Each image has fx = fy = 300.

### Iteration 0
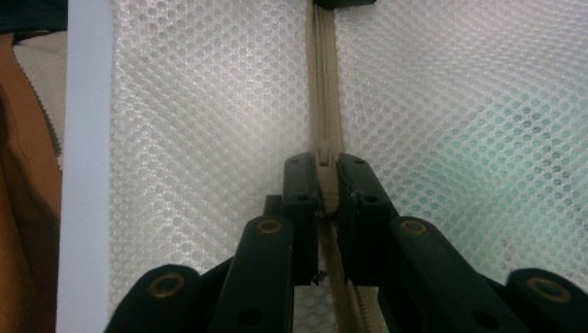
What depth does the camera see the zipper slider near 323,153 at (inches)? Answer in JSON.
{"result_in": 4.0}

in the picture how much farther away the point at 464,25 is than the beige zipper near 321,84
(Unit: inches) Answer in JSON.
{"result_in": 1.0}

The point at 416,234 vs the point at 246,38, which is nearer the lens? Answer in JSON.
{"result": "point at 416,234"}

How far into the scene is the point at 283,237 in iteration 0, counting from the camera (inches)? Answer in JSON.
{"result_in": 2.6}


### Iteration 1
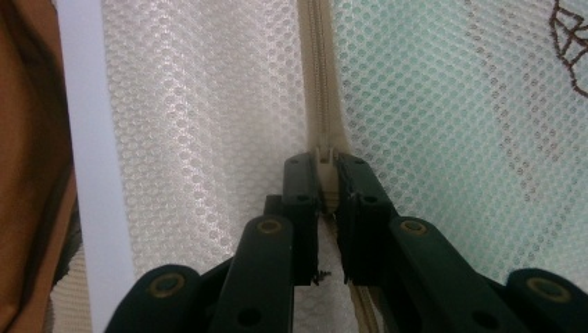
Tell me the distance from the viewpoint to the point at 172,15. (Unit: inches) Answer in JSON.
{"result_in": 4.8}

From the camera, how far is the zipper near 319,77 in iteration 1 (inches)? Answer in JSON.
{"result_in": 4.2}

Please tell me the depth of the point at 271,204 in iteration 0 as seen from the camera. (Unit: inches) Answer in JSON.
{"result_in": 3.2}

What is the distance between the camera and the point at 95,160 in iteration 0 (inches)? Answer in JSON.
{"result_in": 4.5}

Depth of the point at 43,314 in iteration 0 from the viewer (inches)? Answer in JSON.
{"result_in": 6.4}

